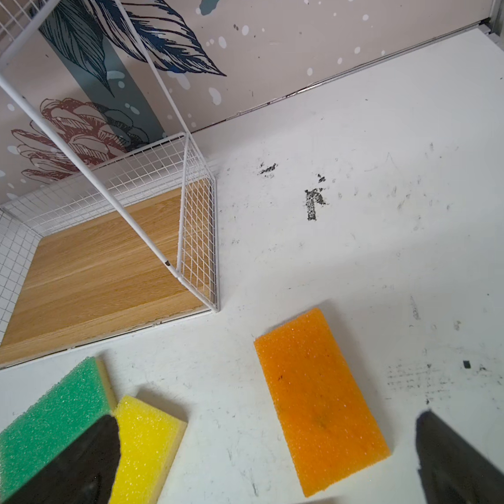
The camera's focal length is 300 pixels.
**To make space for a caption beside the shelved orange sponge seen at (x=331, y=431), away from the light green sponge seen at (x=45, y=429), should the image be padded on the left or right edge?**
Right

**If the arm slides the yellow sponge seen at (x=151, y=431) to the right in the image, does that move it toward or away from the light green sponge seen at (x=45, y=429)?**
Away from

**If the yellow sponge seen at (x=151, y=431) is dragged toward the shelved orange sponge seen at (x=331, y=431), which side of the yellow sponge seen at (x=151, y=431) leads, right or left?**
Right

